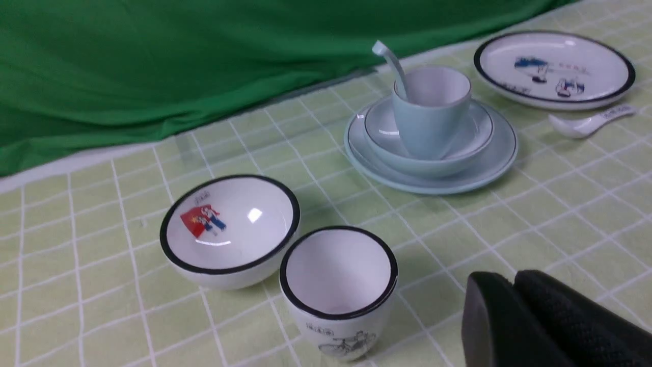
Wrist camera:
in the picture how much farther away pixel x=26, y=100 is than pixel x=282, y=314
(in cm) Round it. About 14 cm.
in the picture how much farther away pixel x=391, y=66 is than pixel x=493, y=317
(in cm) Round it. About 30 cm.
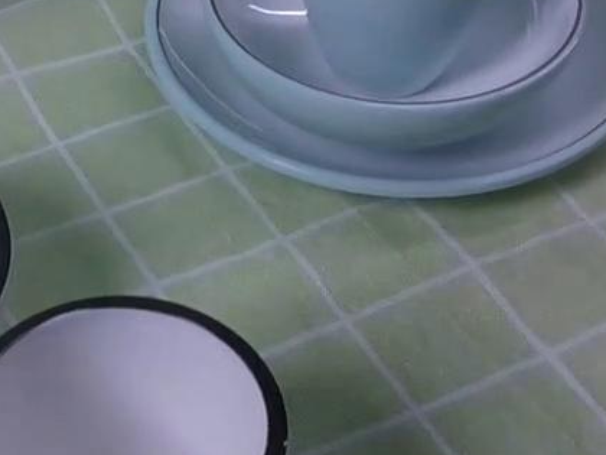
in the picture how much farther away pixel x=473, y=54 is than pixel x=189, y=383
(in cm) Round it. About 14 cm.
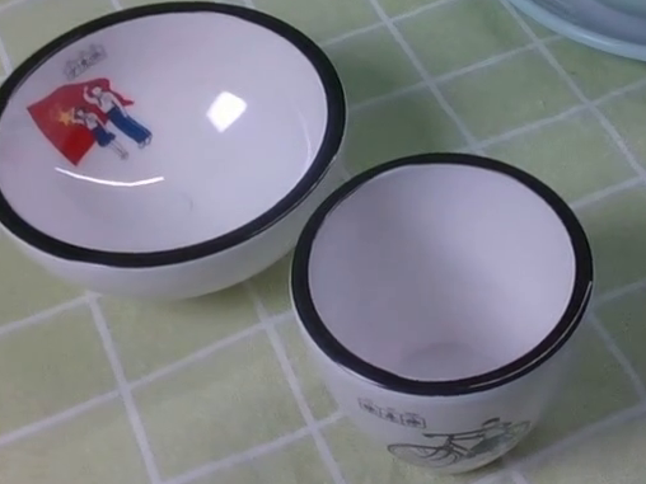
in the picture how much farther away pixel x=496, y=149 is than pixel x=598, y=363
(in cm) Round it. About 6 cm.
